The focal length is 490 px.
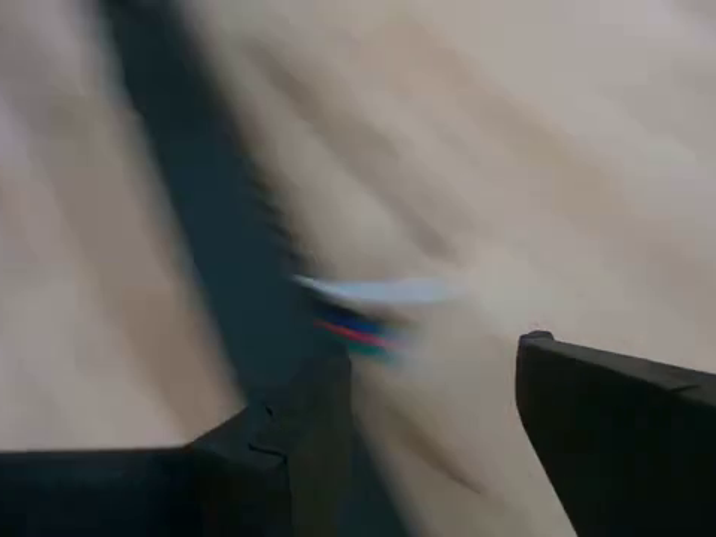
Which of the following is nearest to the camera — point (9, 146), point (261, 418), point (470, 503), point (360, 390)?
point (261, 418)

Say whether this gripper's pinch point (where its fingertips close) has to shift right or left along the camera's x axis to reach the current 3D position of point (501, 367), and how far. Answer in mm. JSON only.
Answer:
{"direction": "right", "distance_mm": 52}

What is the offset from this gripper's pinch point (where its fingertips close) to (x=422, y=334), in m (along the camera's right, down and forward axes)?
(0.016, 0.014, 0.134)

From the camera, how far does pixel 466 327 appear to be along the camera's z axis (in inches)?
9.32

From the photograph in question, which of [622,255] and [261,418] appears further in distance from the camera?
[622,255]

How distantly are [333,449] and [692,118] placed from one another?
9.42 inches

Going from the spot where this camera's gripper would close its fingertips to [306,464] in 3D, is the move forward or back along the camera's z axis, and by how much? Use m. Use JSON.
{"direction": "back", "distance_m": 0.039}

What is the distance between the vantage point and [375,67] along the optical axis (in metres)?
0.277

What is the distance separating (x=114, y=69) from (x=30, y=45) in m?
0.080

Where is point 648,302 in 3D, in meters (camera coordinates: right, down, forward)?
(0.134, 0.016, 0.215)

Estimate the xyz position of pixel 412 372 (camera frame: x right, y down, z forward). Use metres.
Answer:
(0.027, 0.052, 0.240)

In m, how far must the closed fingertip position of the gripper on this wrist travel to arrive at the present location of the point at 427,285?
0.139

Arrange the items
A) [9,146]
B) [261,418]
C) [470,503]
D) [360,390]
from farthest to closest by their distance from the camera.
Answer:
[9,146] > [360,390] > [470,503] > [261,418]

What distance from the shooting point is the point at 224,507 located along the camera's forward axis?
43mm

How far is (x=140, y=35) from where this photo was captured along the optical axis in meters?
0.331

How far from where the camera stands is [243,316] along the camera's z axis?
0.272m

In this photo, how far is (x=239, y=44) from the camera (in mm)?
307

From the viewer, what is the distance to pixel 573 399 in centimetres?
7.9

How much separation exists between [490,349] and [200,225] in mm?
179

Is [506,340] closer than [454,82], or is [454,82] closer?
[506,340]

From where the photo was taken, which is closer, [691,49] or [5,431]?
[691,49]

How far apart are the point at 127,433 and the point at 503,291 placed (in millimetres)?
222

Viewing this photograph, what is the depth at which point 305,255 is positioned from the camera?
26.8cm

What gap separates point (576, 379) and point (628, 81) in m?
0.216

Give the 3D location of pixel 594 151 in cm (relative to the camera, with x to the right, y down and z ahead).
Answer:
(11.8, -5.8, 23.4)

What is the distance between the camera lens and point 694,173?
21.9 cm

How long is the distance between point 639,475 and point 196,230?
0.879 feet
